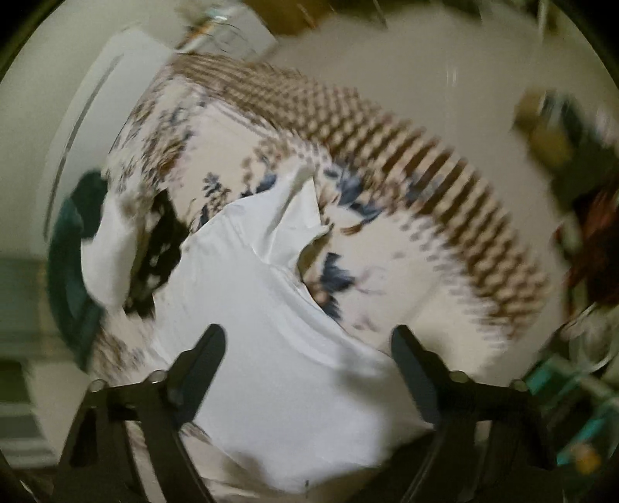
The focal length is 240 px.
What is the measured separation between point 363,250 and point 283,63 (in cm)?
44.0

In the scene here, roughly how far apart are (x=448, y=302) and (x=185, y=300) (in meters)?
0.427

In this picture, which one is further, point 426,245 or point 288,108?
point 288,108

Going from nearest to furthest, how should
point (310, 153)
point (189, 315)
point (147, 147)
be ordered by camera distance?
point (310, 153) → point (189, 315) → point (147, 147)

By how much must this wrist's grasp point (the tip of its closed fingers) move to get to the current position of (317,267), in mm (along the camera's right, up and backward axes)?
(11, 30, -166)

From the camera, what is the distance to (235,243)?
355 mm

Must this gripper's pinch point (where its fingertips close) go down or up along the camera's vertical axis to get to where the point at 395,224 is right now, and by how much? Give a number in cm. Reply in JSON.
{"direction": "up", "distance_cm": 8.0}

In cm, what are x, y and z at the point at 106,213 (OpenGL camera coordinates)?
(-43.7, 10.6, -37.5)

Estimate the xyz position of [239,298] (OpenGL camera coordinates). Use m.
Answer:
(-0.101, -0.054, -0.342)

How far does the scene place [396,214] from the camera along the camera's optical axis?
26.1cm

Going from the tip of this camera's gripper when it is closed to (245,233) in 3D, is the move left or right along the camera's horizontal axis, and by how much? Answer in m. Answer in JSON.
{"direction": "left", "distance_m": 0.093}

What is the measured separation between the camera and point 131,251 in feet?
1.355

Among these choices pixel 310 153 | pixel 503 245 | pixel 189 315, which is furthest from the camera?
pixel 189 315

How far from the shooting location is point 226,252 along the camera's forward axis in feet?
1.187

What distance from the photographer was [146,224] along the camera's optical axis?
0.435 meters

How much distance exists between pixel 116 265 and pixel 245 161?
1.181 feet

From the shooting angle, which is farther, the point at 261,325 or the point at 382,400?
the point at 261,325

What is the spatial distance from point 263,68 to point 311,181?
337 millimetres

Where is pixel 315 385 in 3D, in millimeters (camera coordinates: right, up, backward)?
(11, -158, -279)

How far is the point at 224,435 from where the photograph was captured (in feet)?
1.154

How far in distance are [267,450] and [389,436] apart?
211 millimetres

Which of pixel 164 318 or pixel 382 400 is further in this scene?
pixel 164 318

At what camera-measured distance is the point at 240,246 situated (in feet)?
1.144

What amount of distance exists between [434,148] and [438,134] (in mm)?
26

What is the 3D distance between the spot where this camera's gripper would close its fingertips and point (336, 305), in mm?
154

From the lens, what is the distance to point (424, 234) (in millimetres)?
244

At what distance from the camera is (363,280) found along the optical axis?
26.7 centimetres
